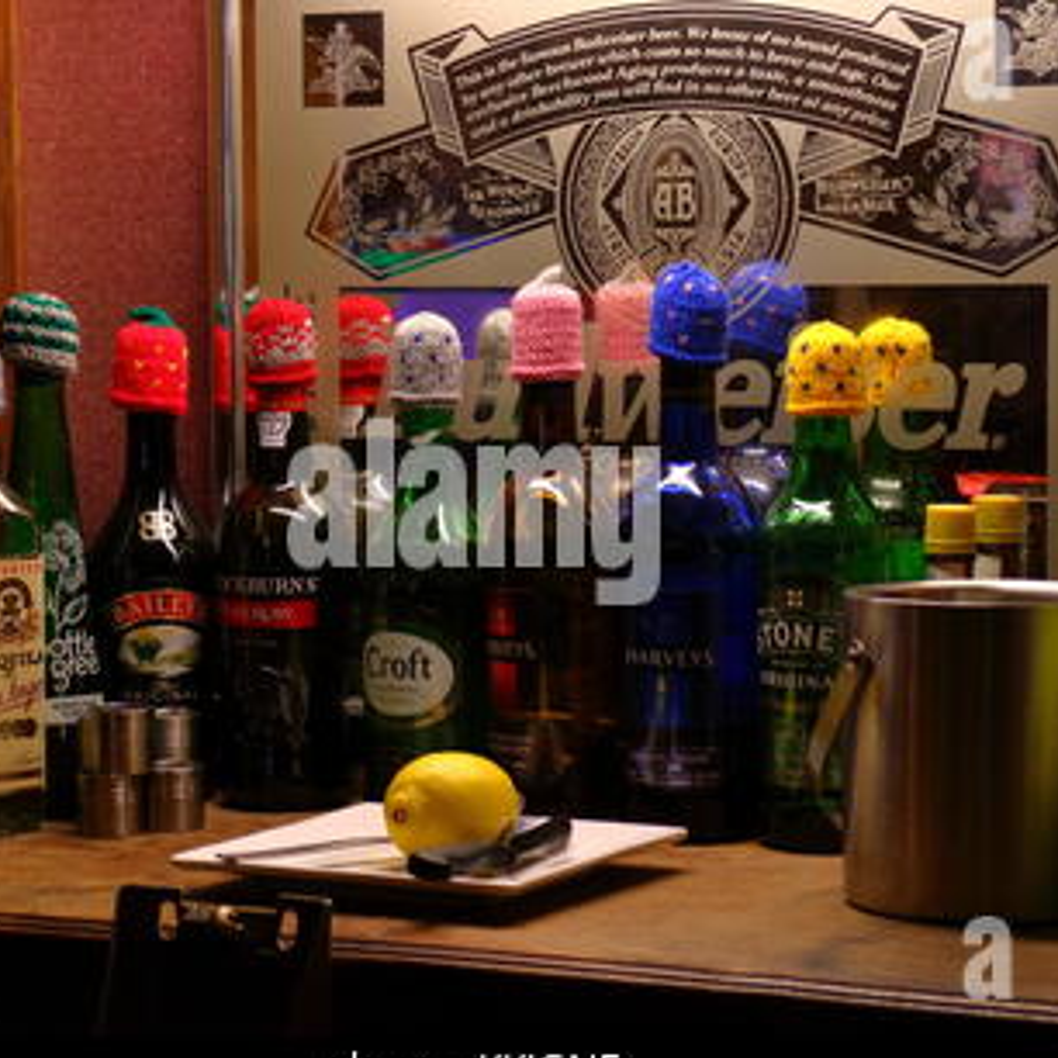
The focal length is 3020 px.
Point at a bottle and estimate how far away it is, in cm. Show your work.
Position in the image: (696, 596)
Endpoints: (689, 264), (696, 838)
Size in pixels = √((696 - 689)² + (838 - 264)²) = 574 px
Physical size ≈ 31.6 cm
Depth = focal length · physical size / size in pixels = 3020 · 31.6 / 574 = 166.3 cm
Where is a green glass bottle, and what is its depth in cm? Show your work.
Position in the image: (810, 586)
Endpoints: (790, 848), (831, 323)
Size in pixels = √((831 - 790)² + (848 - 323)²) = 527 px
Physical size ≈ 29.0 cm
Depth = focal length · physical size / size in pixels = 3020 · 29.0 / 527 = 166.2 cm
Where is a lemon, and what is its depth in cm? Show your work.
Position in the image: (451, 803)
Endpoints: (382, 810), (516, 793)
Size in pixels = √((516 - 382)² + (810 - 793)²) = 135 px
Physical size ≈ 7.0 cm
Depth = focal length · physical size / size in pixels = 3020 · 7.0 / 135 = 156.6 cm
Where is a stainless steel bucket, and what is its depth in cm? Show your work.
Position in the image: (990, 748)
Endpoints: (983, 582), (1004, 917)
Size in pixels = √((1004 - 983)² + (917 - 582)²) = 336 px
Physical size ≈ 16.4 cm
Depth = focal length · physical size / size in pixels = 3020 · 16.4 / 336 = 147.4 cm
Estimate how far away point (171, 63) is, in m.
2.017
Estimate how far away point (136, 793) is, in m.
1.715
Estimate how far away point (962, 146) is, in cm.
183.6
